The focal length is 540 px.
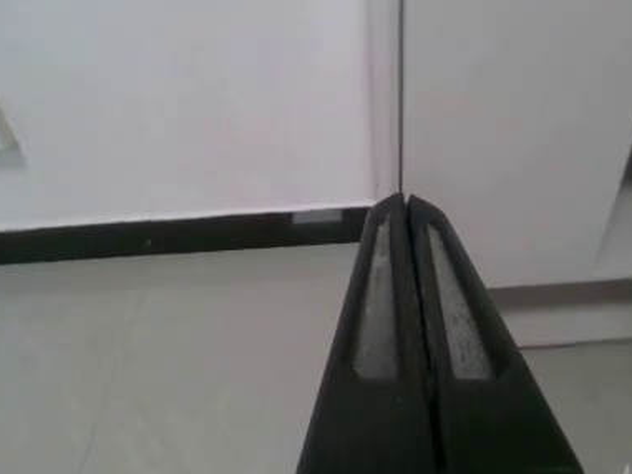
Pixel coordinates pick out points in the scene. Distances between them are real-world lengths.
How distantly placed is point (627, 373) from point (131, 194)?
693mm

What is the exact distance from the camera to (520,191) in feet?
1.657

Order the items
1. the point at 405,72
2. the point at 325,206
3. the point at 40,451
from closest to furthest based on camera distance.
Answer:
1. the point at 405,72
2. the point at 40,451
3. the point at 325,206

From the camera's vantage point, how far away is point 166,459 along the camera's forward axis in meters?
0.603

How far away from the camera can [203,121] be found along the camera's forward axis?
71.1 cm

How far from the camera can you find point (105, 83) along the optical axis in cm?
68.4

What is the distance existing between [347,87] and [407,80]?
25.6 centimetres

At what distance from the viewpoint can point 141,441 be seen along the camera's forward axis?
0.621 m

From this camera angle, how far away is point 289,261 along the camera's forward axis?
79.5 cm

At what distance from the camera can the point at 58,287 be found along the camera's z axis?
803mm

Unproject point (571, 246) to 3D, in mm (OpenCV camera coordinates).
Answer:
(271, 10, 553)

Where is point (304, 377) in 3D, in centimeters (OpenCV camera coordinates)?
(-1.3, 17.0, 66.1)

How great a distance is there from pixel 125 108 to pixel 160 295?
255 millimetres

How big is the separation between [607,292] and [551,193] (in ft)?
0.833

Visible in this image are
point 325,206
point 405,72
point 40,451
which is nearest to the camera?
point 405,72

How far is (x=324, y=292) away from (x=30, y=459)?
0.390m

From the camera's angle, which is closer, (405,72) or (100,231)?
(405,72)

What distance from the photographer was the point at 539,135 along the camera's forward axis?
46.6 cm

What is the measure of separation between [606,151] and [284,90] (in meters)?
0.384

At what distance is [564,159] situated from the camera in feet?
1.584

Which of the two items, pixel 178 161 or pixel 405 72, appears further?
pixel 178 161

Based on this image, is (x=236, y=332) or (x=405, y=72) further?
(x=236, y=332)

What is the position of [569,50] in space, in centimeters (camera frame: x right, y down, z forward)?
(20.4, -15.1, 41.8)
